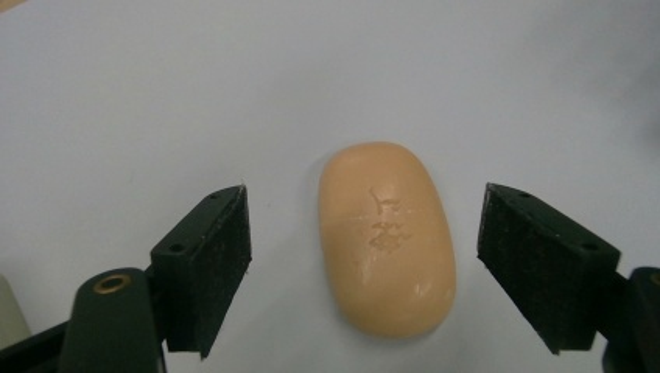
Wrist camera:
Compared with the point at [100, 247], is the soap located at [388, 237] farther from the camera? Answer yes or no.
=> no
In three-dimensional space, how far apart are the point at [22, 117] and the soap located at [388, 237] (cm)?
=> About 23.3 cm.
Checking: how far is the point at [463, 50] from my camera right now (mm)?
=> That's 220 mm.
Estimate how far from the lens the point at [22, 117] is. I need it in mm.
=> 207 mm or so.
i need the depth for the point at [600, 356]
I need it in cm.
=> Roughly 13.8 cm from the viewpoint.
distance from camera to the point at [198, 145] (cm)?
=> Looks like 19.5 cm.
